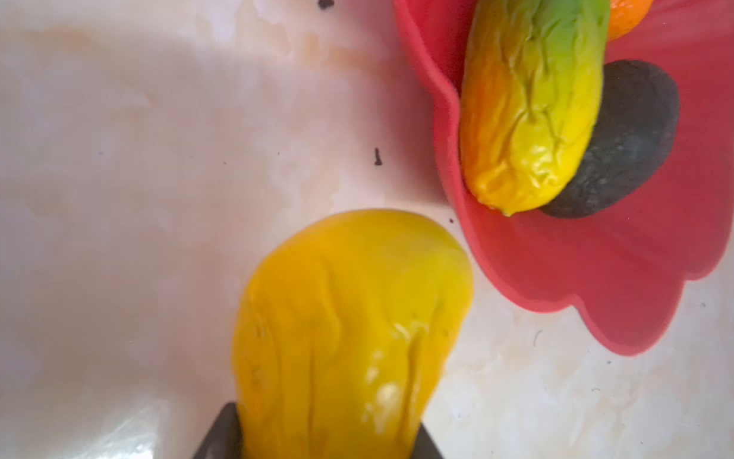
Query: Compute the depth of the spot at (161, 131) in camera coordinates. No need to be exact. Answer in a sentence.
Result: From where the picture was taken, the spot at (161, 131) is about 12 cm away.
Query: How much distance separates the camera from the yellow-orange gourd at pixel (345, 336)? No need to be exact. Answer in a sentence.
Result: Measured from the camera, the yellow-orange gourd at pixel (345, 336) is 8 cm away.
Query: closer to camera: the spot at (176, 208) or the spot at (587, 274)? Answer in a sentence.
Result: From the camera's viewpoint, the closer of the spot at (176, 208) and the spot at (587, 274) is the spot at (176, 208).
Query: does the spot at (122, 456) exceed 7 cm in distance from the camera
Result: Yep
Query: Between the spot at (591, 289) and the spot at (286, 113), what's the distance? No need to be exact. Reply in plain English.
Result: Straight-line distance, the spot at (591, 289) to the spot at (286, 113): 15 cm.
Query: distance camera the spot at (220, 241)
No need to be exact. Answer in a sentence.
Result: From the viewpoint of this photo, the spot at (220, 241) is 13 cm away.
